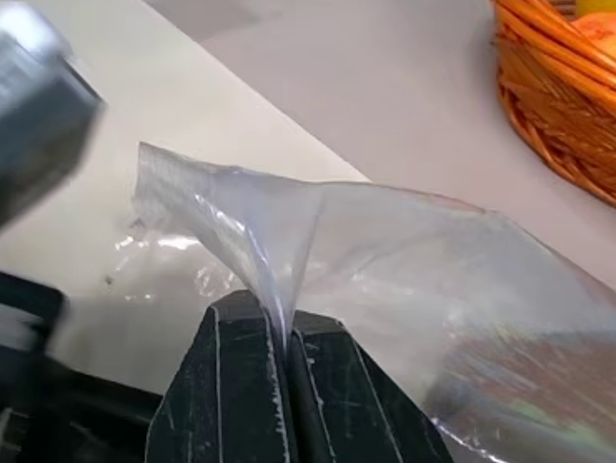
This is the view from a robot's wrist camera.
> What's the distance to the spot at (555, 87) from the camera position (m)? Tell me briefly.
Around 0.33m.
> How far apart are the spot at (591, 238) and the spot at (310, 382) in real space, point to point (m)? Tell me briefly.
About 0.28m, straight-line.
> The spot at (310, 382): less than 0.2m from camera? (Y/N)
Y.
